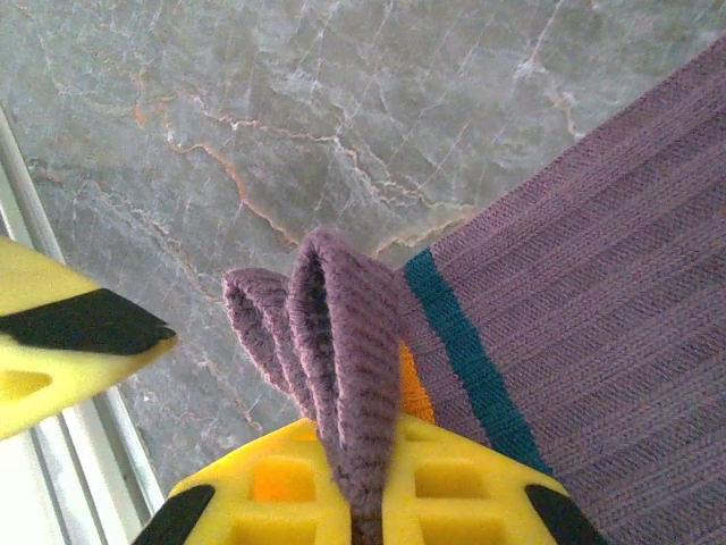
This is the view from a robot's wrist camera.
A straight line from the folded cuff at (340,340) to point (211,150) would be 138 mm long.
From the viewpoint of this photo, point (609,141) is 101 mm away.
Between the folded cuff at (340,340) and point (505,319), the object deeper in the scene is point (505,319).
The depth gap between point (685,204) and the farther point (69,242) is 140 mm.
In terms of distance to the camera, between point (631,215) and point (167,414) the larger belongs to point (167,414).
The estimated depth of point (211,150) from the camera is 179 mm.
